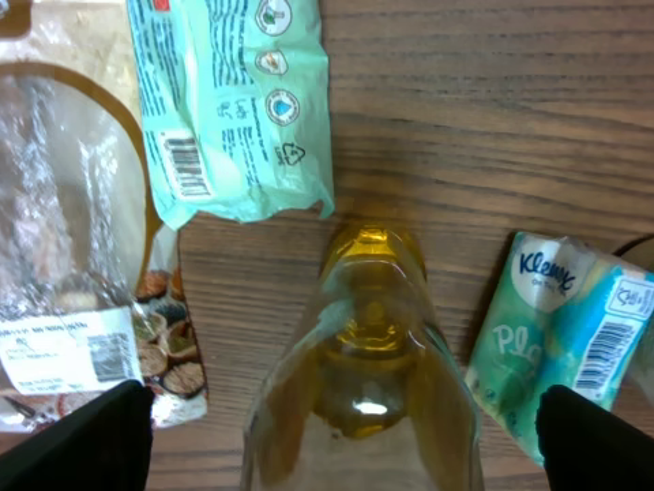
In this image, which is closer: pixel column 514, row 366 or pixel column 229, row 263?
Pixel column 514, row 366 is in front.
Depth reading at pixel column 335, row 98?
7.2 inches.
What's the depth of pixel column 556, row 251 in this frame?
Its depth is about 6.3 inches.
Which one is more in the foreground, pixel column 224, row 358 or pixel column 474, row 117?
Pixel column 474, row 117 is closer.
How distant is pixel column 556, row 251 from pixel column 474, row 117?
Around 2.5 inches, point to point.
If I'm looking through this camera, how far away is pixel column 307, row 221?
Depth: 7.7 inches.
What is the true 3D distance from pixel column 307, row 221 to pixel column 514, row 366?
It's about 4.1 inches.
